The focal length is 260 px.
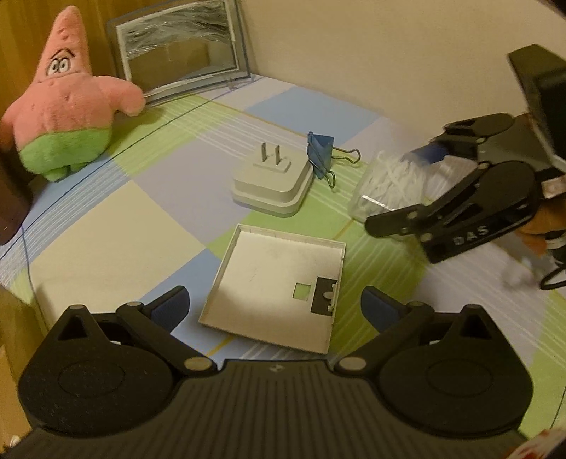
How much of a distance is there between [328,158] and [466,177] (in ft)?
0.42

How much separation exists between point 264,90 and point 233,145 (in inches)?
5.89

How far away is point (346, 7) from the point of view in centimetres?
24.2

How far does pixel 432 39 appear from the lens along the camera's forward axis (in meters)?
0.20

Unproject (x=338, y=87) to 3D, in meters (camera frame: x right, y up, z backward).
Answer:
(0.092, 0.200, -0.342)

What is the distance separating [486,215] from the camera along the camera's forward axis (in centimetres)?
10.6

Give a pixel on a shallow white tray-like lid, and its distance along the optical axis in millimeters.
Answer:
(262, 261), 195 millimeters

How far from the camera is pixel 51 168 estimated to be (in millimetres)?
252

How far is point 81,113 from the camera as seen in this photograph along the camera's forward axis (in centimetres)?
23.3

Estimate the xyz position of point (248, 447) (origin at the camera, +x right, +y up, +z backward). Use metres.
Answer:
(-0.005, -0.041, -0.035)

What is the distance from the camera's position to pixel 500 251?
7.16 inches

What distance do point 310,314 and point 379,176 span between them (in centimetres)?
12.2

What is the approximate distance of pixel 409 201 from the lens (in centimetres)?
18.5

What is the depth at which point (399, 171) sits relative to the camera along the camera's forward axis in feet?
0.66

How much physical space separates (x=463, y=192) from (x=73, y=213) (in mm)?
368

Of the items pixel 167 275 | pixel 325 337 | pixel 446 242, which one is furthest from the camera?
pixel 167 275

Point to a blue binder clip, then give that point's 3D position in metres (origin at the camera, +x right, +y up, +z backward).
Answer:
[320, 152], at (0.039, 0.062, -0.221)

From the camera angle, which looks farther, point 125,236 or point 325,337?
point 125,236

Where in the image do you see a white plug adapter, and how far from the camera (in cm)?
(272,187), 20.5 cm

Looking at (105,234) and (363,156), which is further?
(363,156)
